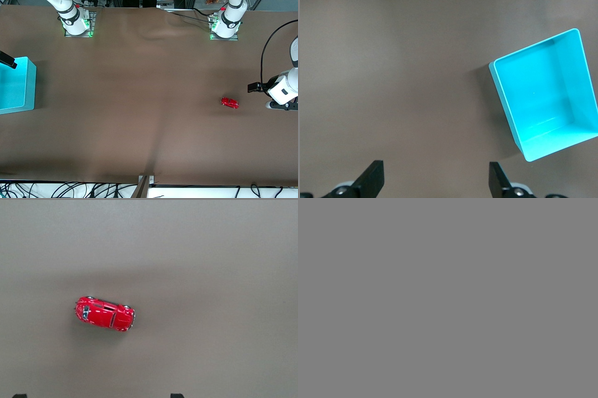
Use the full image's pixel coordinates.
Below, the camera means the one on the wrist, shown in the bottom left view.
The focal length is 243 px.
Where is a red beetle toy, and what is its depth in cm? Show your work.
Location: (104, 313)
Endpoints: (75, 306), (133, 321)
Span in the image = √((133 - 75)² + (321 - 306)²) = 60 px
True span ≈ 10.3 cm
Depth = focal length · true span / span in the image = 243 · 10.3 / 60 = 41.7 cm
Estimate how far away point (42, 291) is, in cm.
44.7
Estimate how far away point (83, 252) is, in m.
0.43
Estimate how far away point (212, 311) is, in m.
0.46
